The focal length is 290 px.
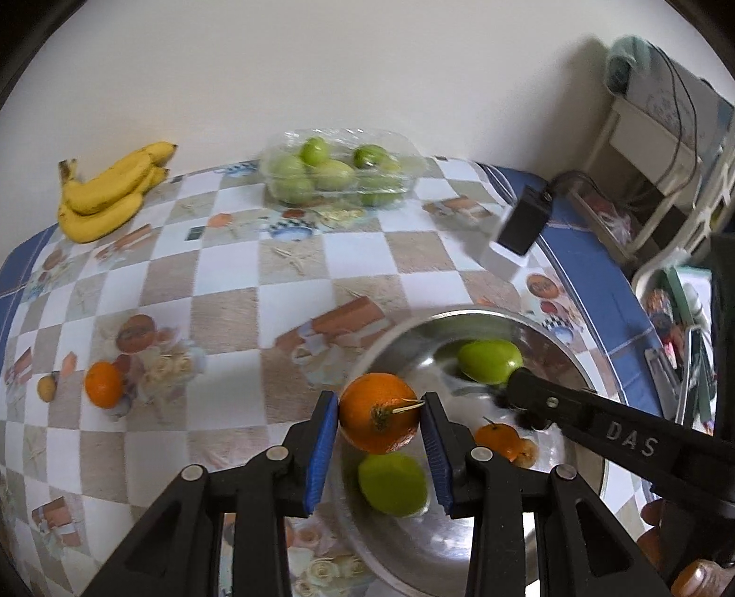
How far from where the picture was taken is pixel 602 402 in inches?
2.68

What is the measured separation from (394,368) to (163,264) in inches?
10.23

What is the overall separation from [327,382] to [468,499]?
161 millimetres

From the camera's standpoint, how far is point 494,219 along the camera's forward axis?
36.3 centimetres

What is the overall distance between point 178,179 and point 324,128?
23.9 centimetres

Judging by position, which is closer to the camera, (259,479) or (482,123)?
(259,479)

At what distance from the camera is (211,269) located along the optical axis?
255 mm

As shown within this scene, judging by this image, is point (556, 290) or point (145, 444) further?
point (556, 290)

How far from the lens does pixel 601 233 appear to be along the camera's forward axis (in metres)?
0.423

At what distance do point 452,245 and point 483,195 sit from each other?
15.0 centimetres

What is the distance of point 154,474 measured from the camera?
14.3 cm

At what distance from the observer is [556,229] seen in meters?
0.388

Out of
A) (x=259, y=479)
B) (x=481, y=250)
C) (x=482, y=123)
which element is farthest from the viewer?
(x=482, y=123)

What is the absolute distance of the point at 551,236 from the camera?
37.2 cm

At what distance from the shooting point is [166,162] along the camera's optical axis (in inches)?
13.25

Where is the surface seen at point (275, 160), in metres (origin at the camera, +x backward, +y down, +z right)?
(-0.305, -0.166, -0.110)

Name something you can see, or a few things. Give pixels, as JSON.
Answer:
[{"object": "bananas", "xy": [109, 192]}]

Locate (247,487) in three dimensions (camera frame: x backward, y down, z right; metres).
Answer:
(-0.058, 0.048, -0.032)
